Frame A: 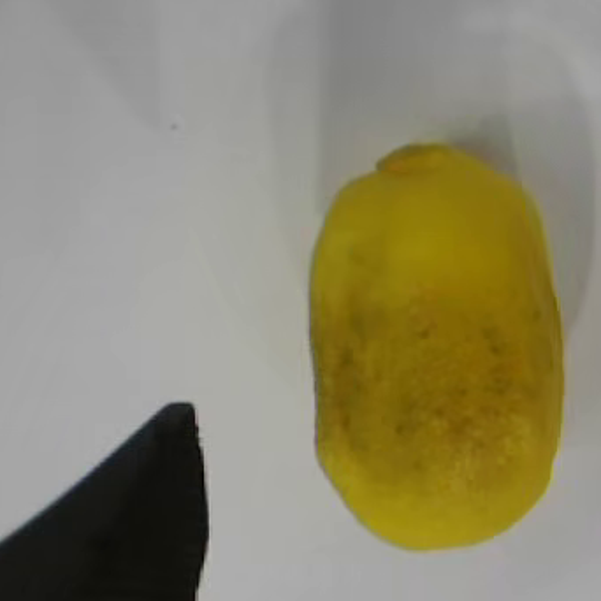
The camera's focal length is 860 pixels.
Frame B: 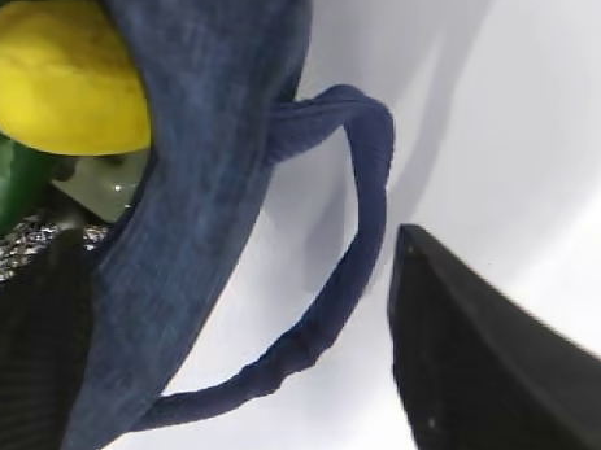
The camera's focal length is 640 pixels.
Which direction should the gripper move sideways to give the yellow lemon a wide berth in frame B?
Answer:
Right.
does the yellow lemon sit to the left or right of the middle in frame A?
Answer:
Right.
